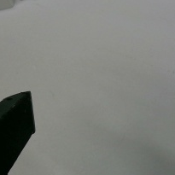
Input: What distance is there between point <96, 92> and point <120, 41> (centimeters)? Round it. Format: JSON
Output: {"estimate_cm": 8}
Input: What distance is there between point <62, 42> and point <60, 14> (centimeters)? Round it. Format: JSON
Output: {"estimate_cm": 7}
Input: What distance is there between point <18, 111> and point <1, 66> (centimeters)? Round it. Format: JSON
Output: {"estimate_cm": 16}
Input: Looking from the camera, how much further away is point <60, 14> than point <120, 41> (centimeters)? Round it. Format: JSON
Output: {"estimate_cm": 6}
